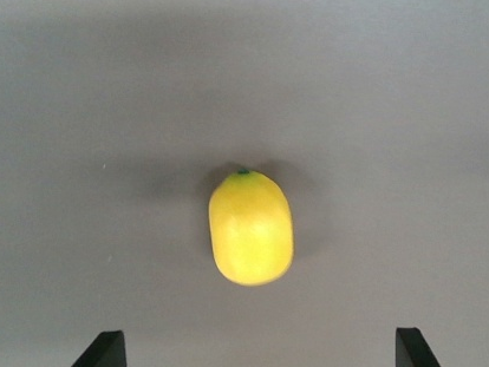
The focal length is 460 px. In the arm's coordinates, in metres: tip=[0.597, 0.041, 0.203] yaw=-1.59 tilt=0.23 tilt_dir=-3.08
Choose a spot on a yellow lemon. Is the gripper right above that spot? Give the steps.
Yellow lemon: at (249, 213)
Spot straight below the gripper: (268, 158)
Error right in the picture: about -0.014 m
Error up in the picture: about -0.022 m
Picture right, in the arm's axes = (cos(yaw), sin(yaw)) = (cos(-1.59), sin(-1.59)) = (-0.019, -1.000)
Picture up, in the arm's axes = (-sin(yaw), cos(yaw)) = (1.000, -0.019)
Move = error right * picture right + error up * picture up = -0.014 * (-0.019, -1.000) + (-0.022) * (1.000, -0.019) = (-0.022, 0.014) m
Target = tip + move = (0.597, 0.041) + (-0.022, 0.014) = (0.575, 0.055) m
Length of the move = sqrt((-0.022)^2 + 0.014^2) = 0.026 m
Lined up (within 0.02 m)? 0.026 >= 0.02, so no
